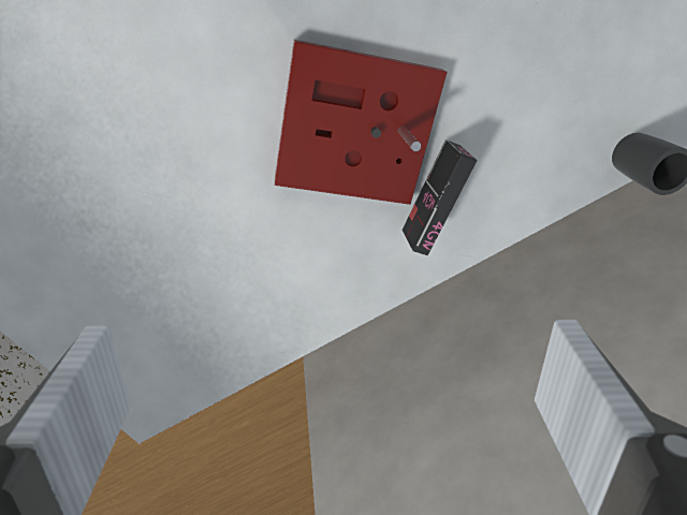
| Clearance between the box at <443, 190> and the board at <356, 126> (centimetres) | 0.7 centimetres |
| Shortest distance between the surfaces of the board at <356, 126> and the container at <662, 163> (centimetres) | 14.9 centimetres |
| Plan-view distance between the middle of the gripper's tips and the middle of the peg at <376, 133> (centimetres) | 5.3 centimetres |
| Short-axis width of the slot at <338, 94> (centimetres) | 1.3 centimetres |
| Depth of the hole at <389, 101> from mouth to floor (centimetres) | 0.6 centimetres |
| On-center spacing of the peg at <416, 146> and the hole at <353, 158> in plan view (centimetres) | 3.8 centimetres |
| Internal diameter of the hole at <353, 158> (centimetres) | 1.2 centimetres |
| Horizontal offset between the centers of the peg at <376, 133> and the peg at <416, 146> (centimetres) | 1.9 centimetres |
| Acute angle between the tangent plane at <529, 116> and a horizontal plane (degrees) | 0° |
